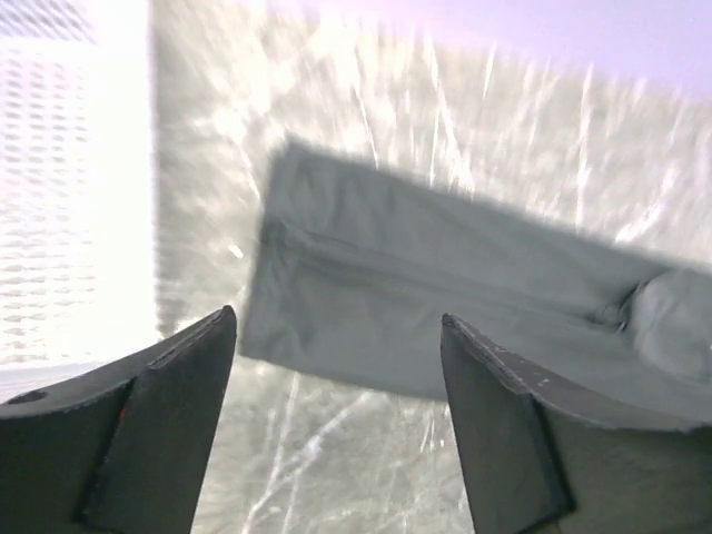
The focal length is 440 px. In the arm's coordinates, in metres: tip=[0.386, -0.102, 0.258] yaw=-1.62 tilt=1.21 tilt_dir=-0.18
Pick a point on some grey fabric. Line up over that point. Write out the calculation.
Grey fabric: at (369, 255)
Where the gripper would land: (258, 370)
Offset right in the image ≈ 0.094 m
Offset up in the image ≈ 0.109 m
Image right, in the arm's axes = (cos(yaw), sin(yaw)) = (cos(-1.62), sin(-1.62)) = (-0.049, -0.999)
Image up, in the arm's axes = (-sin(yaw), cos(yaw)) = (0.999, -0.049)
Move = offset right × image right + offset up × image up = 0.094 × (-0.049, -0.999) + 0.109 × (0.999, -0.049) = (0.104, -0.099) m
New position = tip + move = (0.386, -0.102) + (0.104, -0.099) = (0.490, -0.201) m
Distance to move = √(0.104² + (-0.099)²) = 0.144 m
Already lined up (within 0.02 m)? 0.144 ≥ 0.02, so no
